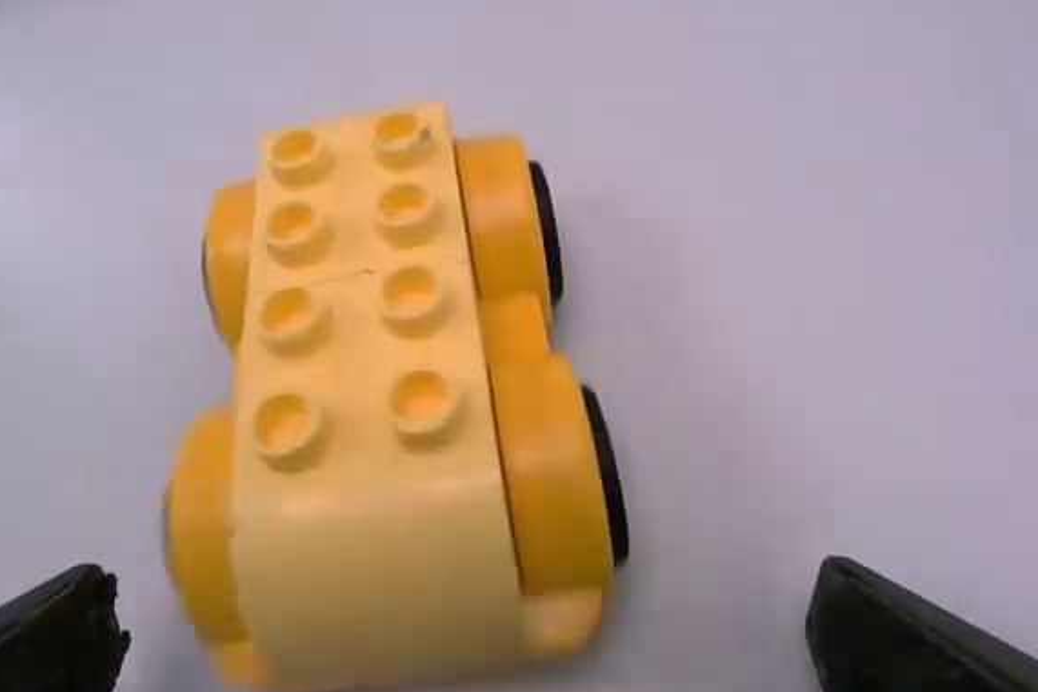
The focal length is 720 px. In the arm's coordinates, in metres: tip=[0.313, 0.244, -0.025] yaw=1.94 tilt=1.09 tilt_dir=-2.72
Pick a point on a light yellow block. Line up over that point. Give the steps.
Light yellow block: at (373, 542)
Where the gripper would land: (463, 603)
Offset right in the image ≈ -0.007 m
Offset up in the image ≈ 0.001 m
Image right, in the arm's axes = (cos(yaw), sin(yaw)) = (cos(1.94), sin(1.94)) = (-0.361, 0.933)
Image up, in the arm's axes = (-sin(yaw), cos(yaw)) = (-0.933, -0.361)
Move = offset right × image right + offset up × image up = -0.007 × (-0.361, 0.933) + 0.001 × (-0.933, -0.361) = (0.002, -0.007) m
New position = tip + move = (0.313, 0.244) + (0.002, -0.007) = (0.315, 0.237) m
Length of the move = √(0.002² + (-0.007)²) = 0.007 m
Already lined up (within 0.02 m)? 0.007 < 0.02, so yes
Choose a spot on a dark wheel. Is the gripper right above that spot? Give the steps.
Dark wheel: at (611, 487)
Where the gripper would land: (463, 603)
Offset right in the image ≈ 0.020 m
Offset up in the image ≈ 0.010 m
Image right, in the arm's axes = (cos(yaw), sin(yaw)) = (cos(1.94), sin(1.94)) = (-0.361, 0.933)
Image up, in the arm's axes = (-sin(yaw), cos(yaw)) = (-0.933, -0.361)
Move = offset right × image right + offset up × image up = 0.020 × (-0.361, 0.933) + 0.010 × (-0.933, -0.361) = (-0.017, 0.015) m
New position = tip + move = (0.313, 0.244) + (-0.017, 0.015) = (0.296, 0.259) m
Length of the move = √((-0.017)² + 0.015²) = 0.023 m
Lined up (within 0.02 m)? 0.023 ≥ 0.02, so no
